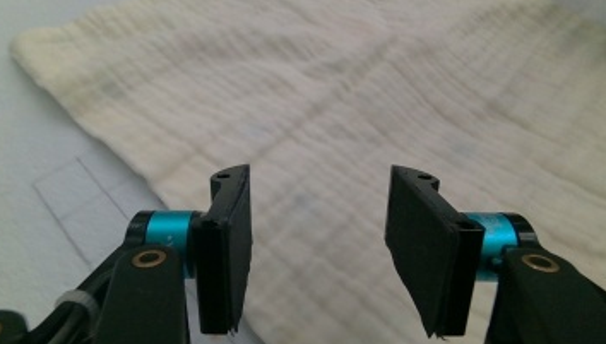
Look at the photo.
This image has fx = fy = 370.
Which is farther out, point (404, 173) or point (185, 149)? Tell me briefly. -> Point (185, 149), it's more distant.
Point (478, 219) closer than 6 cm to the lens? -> no
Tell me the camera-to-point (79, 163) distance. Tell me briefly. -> Roughly 15.6 cm.
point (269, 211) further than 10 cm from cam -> yes
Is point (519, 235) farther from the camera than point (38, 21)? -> no
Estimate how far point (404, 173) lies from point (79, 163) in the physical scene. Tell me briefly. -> The distance is about 13.6 cm.
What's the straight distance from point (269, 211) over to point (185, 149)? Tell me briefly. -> My estimate is 5.0 cm.
